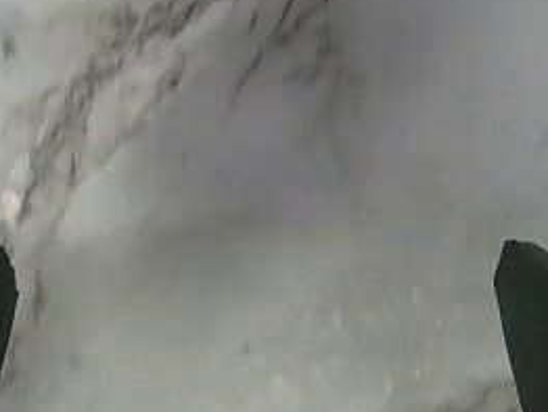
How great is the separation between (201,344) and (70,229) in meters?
0.04

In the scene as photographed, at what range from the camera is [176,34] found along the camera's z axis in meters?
0.17

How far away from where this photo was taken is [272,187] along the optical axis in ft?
0.60

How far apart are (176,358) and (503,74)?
10.0 cm

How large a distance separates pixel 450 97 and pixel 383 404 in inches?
2.93

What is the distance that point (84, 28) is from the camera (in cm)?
17.6

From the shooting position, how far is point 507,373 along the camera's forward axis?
189 mm

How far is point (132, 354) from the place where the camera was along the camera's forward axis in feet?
0.65

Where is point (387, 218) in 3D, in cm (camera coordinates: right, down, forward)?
(2.5, 0.3, 18.1)

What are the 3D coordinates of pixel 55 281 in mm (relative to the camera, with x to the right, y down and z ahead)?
(-51, 18, 196)

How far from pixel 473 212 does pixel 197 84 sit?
66 millimetres

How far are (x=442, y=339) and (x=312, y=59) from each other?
70mm

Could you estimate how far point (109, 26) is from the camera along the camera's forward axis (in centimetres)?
17.6

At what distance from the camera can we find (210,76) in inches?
6.94

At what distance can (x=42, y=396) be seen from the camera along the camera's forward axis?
0.21 meters

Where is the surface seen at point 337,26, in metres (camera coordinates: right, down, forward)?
(0.013, -0.038, 0.170)

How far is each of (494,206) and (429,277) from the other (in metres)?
0.02

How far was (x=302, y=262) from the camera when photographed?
0.19 meters
